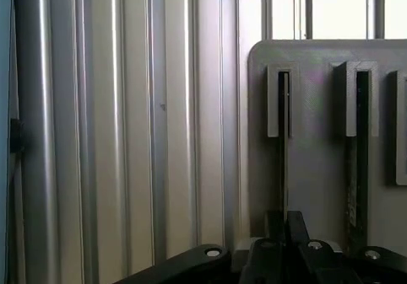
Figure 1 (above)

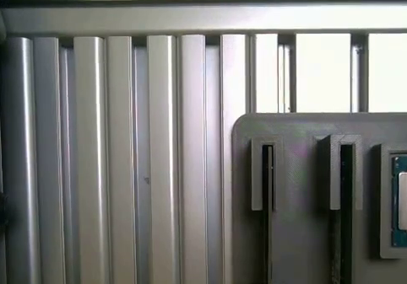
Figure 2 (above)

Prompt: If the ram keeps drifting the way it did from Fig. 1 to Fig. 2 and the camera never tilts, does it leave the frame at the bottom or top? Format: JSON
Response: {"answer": "bottom"}

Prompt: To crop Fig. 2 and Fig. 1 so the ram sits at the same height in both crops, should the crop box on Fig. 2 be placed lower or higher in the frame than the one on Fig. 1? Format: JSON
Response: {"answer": "lower"}

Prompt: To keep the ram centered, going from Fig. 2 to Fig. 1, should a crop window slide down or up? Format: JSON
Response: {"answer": "up"}

